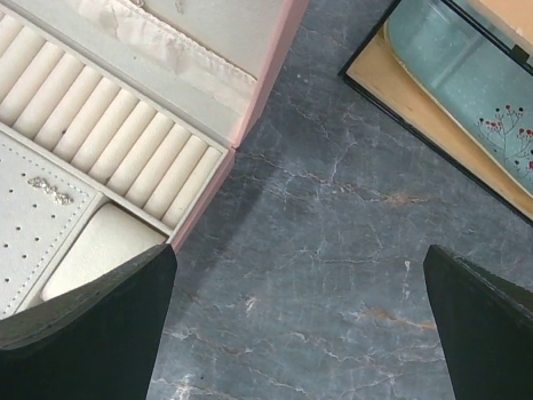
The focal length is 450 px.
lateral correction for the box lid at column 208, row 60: left 4.9cm
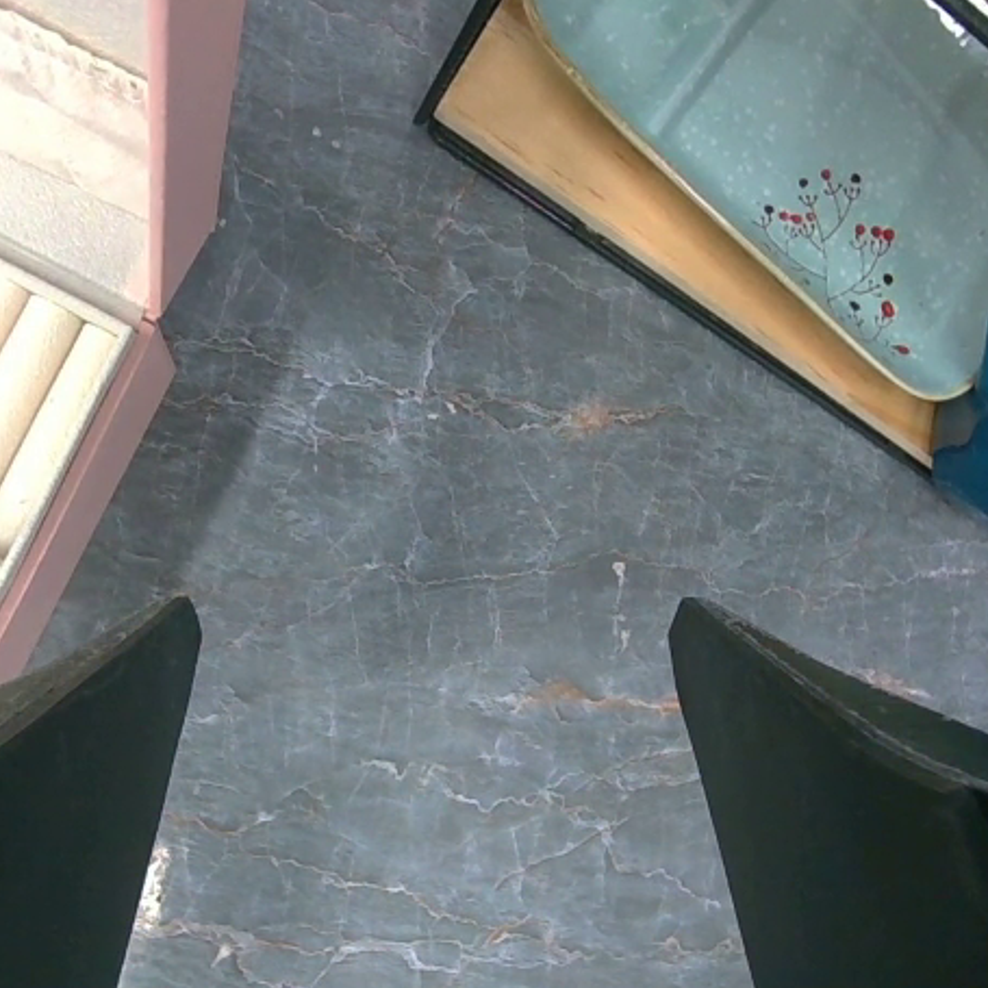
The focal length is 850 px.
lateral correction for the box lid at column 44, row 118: left 7.8cm
